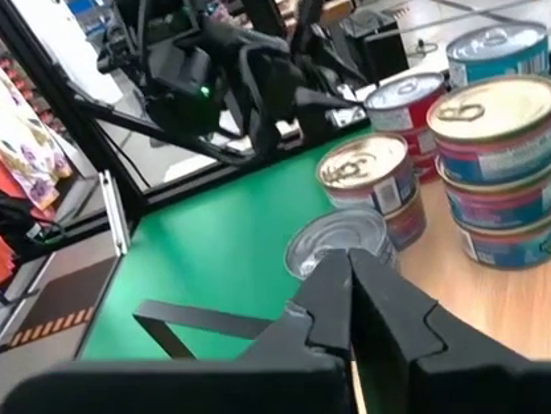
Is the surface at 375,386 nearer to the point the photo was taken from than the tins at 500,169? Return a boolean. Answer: true
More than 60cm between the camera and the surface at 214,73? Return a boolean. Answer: false
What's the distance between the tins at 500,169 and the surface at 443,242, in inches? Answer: About 4.8in apart.
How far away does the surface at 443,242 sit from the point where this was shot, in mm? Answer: Somewhere near 395mm.
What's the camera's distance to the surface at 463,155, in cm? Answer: 29.8cm, roughly.
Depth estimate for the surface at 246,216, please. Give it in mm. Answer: I'd say 687mm.
